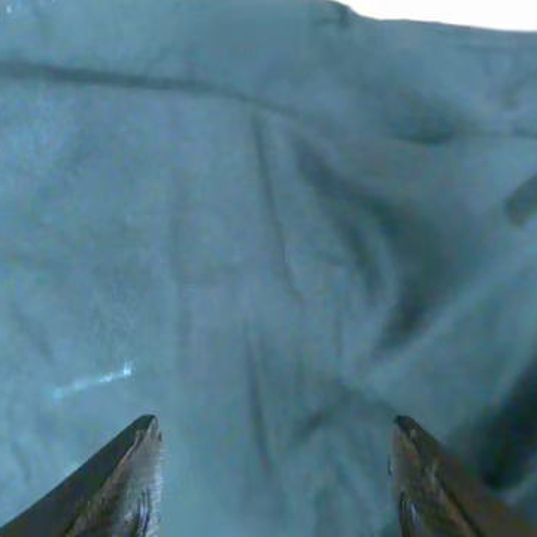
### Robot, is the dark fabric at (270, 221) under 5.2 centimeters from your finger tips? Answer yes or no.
No.

